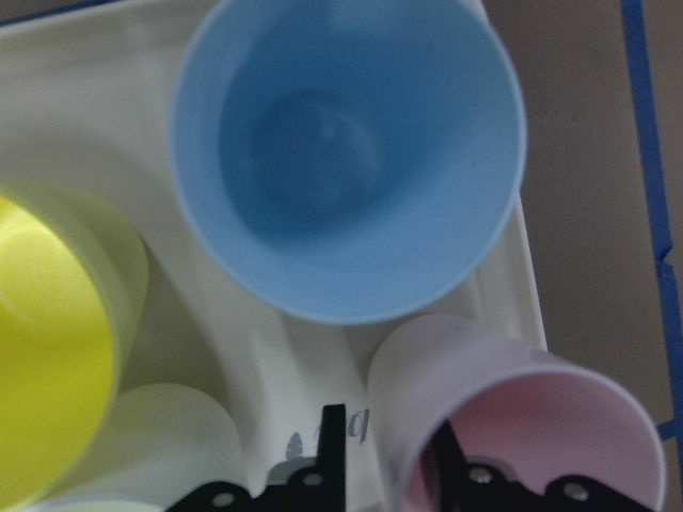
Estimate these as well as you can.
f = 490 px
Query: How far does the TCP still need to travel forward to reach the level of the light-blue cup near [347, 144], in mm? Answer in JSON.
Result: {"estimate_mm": 32}
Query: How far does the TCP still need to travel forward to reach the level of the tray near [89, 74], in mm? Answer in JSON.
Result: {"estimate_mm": 17}
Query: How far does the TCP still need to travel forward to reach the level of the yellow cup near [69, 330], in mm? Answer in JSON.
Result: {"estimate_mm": 17}
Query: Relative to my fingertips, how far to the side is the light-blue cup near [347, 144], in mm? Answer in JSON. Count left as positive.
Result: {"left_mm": 12}
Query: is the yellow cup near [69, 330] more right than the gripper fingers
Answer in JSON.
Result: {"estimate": false}
